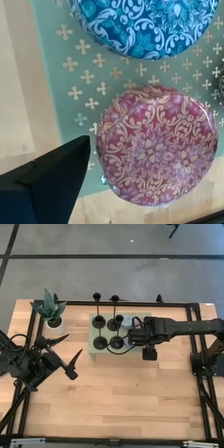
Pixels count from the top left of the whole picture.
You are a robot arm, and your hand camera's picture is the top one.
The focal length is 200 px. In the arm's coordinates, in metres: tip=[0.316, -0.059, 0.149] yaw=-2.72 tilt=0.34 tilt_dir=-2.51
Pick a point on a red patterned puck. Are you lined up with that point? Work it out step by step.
Red patterned puck: at (158, 144)
Where the gripper would land: (160, 144)
Error right in the image ≈ -0.007 m
Error up in the image ≈ 0.006 m
Image right, in the arm's axes = (cos(yaw), sin(yaw)) = (cos(-2.72), sin(-2.72)) = (-0.912, -0.409)
Image up, in the arm's axes = (-sin(yaw), cos(yaw)) = (0.409, -0.912)
Move = error right × image right + error up × image up = -0.007 × (-0.912, -0.409) + 0.006 × (0.409, -0.912) = (0.009, -0.003) m
New position = tip + move = (0.316, -0.059) + (0.009, -0.003) = (0.325, -0.062) m
Length of the move = √(0.009² + (-0.003)²) = 0.009 m
Lined up (within 0.02 m)? 0.009 < 0.02, so yes
